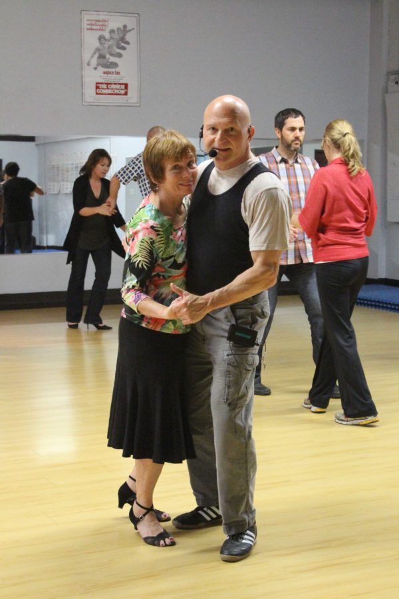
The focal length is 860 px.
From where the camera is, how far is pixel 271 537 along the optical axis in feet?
10.2

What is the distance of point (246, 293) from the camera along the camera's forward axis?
2.75 metres

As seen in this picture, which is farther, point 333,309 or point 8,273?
point 8,273

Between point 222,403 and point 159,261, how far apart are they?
0.52m

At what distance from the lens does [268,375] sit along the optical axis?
603 cm

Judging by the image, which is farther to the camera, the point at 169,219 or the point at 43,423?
the point at 43,423

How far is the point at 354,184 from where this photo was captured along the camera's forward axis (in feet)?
15.3

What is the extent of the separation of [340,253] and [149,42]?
20.6 feet

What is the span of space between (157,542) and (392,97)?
9.05m

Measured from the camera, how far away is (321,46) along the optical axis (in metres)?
11.1

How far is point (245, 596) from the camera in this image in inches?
103

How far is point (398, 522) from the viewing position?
325 centimetres

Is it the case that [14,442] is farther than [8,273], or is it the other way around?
[8,273]

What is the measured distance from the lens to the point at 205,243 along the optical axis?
9.41ft

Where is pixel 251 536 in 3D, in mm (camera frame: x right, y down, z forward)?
(177, 813, 2961)

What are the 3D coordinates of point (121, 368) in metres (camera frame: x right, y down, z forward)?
(-0.27, 0.24, 2.99)

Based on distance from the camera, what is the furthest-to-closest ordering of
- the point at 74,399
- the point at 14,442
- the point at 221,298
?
the point at 74,399 → the point at 14,442 → the point at 221,298

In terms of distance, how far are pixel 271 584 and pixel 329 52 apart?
9445 millimetres

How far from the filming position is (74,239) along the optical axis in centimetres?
807

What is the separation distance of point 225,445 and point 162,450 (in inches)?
8.8

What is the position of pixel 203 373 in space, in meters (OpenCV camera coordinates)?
(0.01, 0.26, 3.04)

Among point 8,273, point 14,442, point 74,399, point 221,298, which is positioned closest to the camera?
point 221,298

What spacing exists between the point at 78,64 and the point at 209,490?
756 cm
